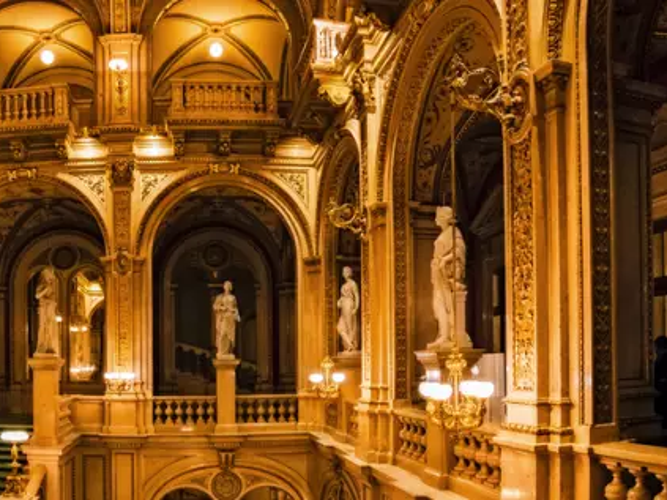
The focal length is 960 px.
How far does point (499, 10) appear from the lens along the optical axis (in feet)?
29.3

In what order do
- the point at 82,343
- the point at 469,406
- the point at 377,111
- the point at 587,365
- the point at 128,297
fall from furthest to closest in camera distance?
1. the point at 82,343
2. the point at 128,297
3. the point at 377,111
4. the point at 469,406
5. the point at 587,365

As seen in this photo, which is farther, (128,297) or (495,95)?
(128,297)

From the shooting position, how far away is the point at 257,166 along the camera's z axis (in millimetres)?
19467

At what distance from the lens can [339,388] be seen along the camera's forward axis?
16433 mm

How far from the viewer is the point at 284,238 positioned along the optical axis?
83.7 feet

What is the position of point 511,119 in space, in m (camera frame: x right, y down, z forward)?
(1.45, -1.08, 8.30)

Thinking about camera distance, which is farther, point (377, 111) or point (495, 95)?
point (377, 111)

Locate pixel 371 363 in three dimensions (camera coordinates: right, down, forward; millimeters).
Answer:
(478, 1495, 12904)

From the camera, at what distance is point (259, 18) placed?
2238cm

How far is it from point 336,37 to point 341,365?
16.9ft

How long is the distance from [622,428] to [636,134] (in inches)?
88.2

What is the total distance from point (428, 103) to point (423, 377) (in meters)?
3.52

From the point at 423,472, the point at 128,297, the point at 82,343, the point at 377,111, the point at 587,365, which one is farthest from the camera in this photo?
the point at 82,343

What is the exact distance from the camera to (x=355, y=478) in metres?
14.2

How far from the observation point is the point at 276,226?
83.0 ft

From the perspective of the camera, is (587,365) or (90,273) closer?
(587,365)

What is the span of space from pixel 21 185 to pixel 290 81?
6.09 m

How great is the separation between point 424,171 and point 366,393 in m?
3.08

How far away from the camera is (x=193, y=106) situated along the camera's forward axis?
738 inches

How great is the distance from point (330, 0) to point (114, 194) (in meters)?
5.69

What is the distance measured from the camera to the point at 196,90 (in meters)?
18.8

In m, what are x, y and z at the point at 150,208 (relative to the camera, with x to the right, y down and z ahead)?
(-3.67, -0.83, 19.10)
